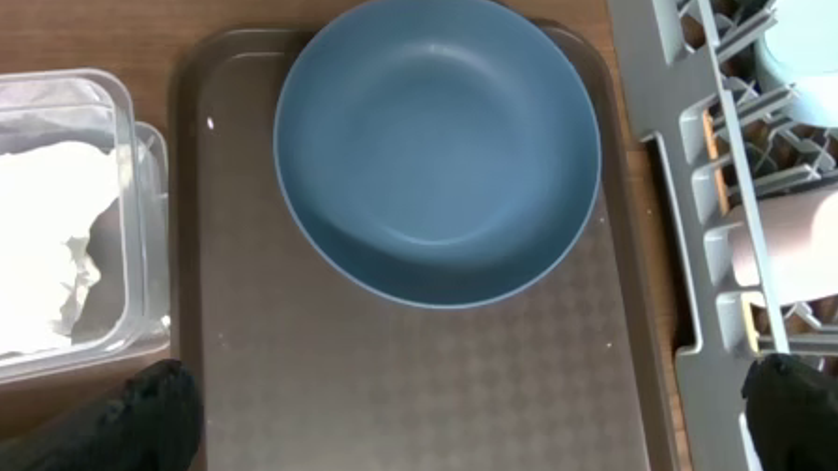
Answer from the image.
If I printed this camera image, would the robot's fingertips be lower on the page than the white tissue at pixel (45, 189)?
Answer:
yes
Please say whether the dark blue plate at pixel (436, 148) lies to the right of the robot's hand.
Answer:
no
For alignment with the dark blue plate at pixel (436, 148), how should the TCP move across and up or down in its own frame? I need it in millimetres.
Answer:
left by 22, down by 95
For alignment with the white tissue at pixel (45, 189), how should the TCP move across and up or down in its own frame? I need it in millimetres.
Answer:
left by 230, down by 79
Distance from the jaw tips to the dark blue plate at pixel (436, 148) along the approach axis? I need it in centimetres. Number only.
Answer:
31.0
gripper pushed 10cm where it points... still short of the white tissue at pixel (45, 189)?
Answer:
yes
